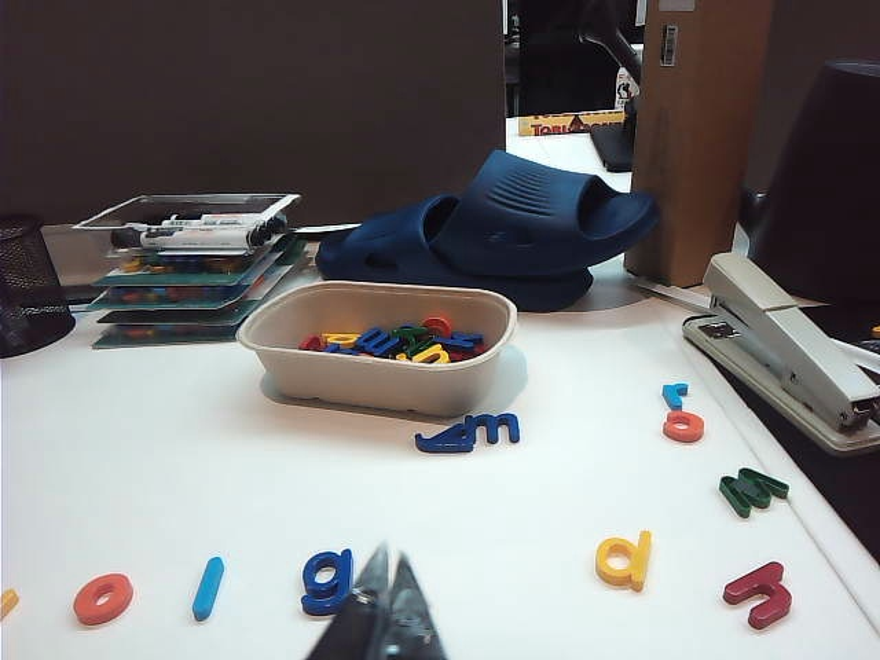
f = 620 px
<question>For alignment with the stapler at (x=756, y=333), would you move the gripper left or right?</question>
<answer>To grasp the stapler at (x=756, y=333), the jaws have to slide right.</answer>
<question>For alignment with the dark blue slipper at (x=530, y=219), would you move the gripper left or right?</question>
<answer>To grasp the dark blue slipper at (x=530, y=219), the jaws have to slide right.</answer>
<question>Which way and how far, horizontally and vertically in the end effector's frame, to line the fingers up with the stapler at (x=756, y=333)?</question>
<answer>The sideways and vertical offset from the gripper's axis to the stapler at (x=756, y=333) is 20.2 centimeters to the right and 13.3 centimeters down.</answer>
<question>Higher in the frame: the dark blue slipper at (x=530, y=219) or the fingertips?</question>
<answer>The dark blue slipper at (x=530, y=219) is higher in the frame.</answer>
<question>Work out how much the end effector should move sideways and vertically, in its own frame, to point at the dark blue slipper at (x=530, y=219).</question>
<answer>The sideways and vertical offset from the gripper's axis to the dark blue slipper at (x=530, y=219) is 6.6 centimeters to the right and 10.6 centimeters down.</answer>
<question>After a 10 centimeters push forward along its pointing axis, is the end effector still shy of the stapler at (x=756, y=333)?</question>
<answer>yes</answer>
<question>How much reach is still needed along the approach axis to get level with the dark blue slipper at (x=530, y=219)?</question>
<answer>Along where the gripper points, the separation between its tips and the dark blue slipper at (x=530, y=219) is 41.1 centimeters.</answer>
